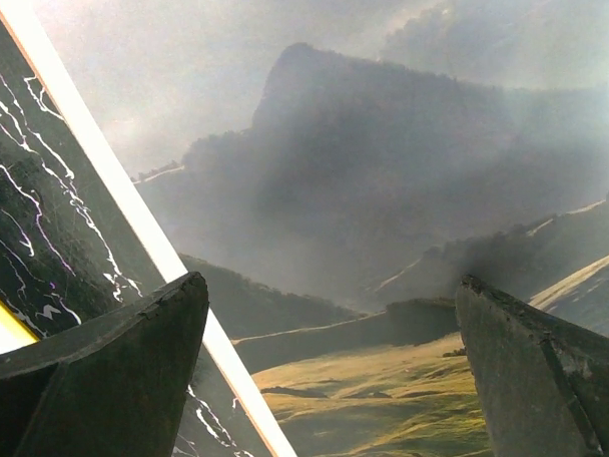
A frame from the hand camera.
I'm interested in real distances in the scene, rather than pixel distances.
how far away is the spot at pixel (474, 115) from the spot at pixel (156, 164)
11.6 centimetres.
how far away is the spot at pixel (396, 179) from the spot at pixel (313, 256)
4.7 centimetres.
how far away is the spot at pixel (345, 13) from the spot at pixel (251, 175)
6.4 centimetres.
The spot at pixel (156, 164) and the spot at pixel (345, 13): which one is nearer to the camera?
The spot at pixel (345, 13).
